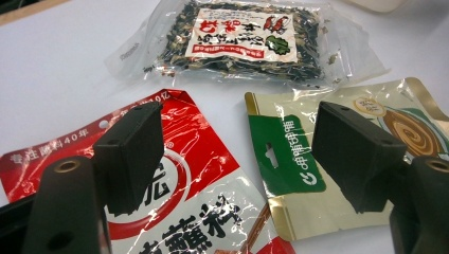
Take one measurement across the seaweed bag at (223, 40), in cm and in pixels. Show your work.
Actual size: about 29.6 cm
Edges: (133, 36), (368, 47)
Size in the image = sqrt((368 - 133)^2 + (47 - 36)^2) = 235 px
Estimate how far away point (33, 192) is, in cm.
17.0
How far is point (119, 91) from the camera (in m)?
0.239
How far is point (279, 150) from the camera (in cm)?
19.7
